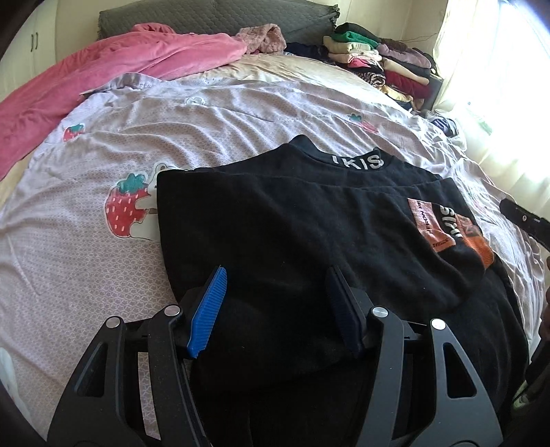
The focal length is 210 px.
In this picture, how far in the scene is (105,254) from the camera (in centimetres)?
12.1

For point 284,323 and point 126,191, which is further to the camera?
point 126,191

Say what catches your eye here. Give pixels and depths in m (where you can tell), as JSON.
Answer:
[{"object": "pink blanket", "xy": [109, 56]}, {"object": "lilac strawberry sheet", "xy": [213, 113], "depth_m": 0.259}, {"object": "orange cuff", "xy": [476, 248]}]

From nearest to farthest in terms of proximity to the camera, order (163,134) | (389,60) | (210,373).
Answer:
(210,373)
(163,134)
(389,60)

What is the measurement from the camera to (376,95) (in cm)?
73.2

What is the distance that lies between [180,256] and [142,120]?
258mm

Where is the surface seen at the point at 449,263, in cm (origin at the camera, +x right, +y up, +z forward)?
(17.1, -4.3, 15.1)

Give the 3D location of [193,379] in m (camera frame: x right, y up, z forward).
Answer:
(-0.042, -0.083, 0.080)

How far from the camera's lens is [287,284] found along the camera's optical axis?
112 mm

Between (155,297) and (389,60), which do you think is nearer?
(155,297)

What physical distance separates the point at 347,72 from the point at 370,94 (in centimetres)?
51.8

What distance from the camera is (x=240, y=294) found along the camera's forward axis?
0.108 metres

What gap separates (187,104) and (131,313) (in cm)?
29.5

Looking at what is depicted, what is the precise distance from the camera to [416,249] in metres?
0.151

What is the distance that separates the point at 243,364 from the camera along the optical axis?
0.272ft

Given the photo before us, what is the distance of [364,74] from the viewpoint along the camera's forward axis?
3.889 feet

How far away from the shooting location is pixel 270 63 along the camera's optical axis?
2.716 feet

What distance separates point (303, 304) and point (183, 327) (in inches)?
2.47
